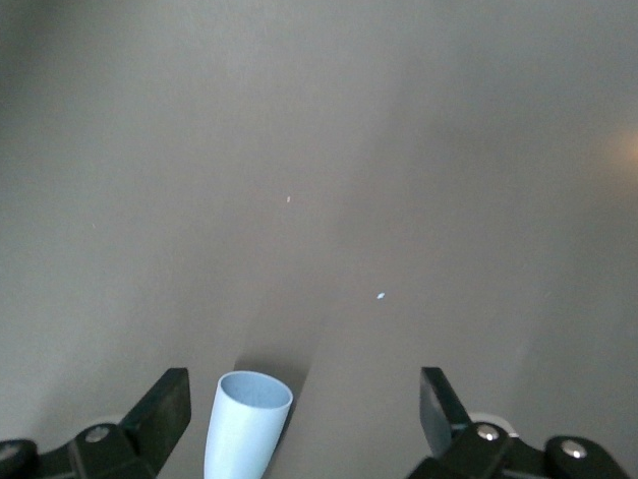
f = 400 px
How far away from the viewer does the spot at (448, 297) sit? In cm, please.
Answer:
47.2 centimeters
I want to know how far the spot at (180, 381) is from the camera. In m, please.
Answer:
0.142 meters
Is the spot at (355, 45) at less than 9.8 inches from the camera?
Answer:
no
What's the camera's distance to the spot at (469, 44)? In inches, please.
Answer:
19.2 inches
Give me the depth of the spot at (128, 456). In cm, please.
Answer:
9.3 centimeters
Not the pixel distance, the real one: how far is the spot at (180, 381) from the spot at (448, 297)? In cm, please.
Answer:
38.9 centimeters
